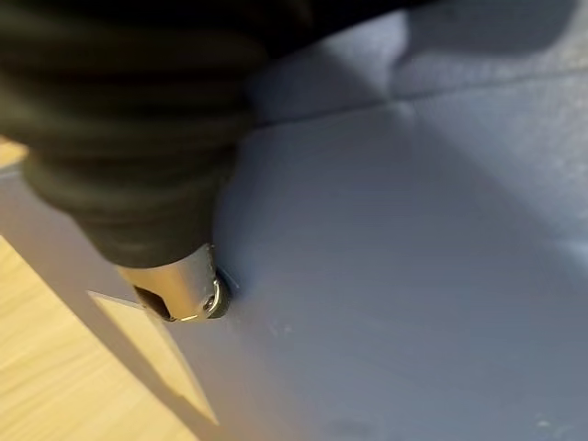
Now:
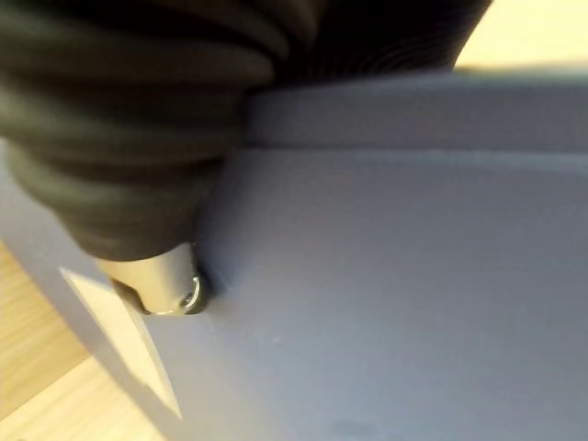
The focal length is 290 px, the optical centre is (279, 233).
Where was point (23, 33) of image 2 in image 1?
on the gripper
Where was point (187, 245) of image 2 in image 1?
on the gripper
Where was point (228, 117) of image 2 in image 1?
on the gripper
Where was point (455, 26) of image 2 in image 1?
out of view
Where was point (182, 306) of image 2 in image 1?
on the gripper
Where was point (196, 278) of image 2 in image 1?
on the gripper
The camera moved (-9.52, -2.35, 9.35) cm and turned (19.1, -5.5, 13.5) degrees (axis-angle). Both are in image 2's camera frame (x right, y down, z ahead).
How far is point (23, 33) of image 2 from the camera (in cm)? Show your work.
Match in image 1: it moves with the camera, so can't triangulate
Depth by eye ≈ 4.2 cm
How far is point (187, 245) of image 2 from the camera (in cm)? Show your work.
Match in image 1: it moves with the camera, so can't triangulate
Depth by eye ≈ 9.2 cm
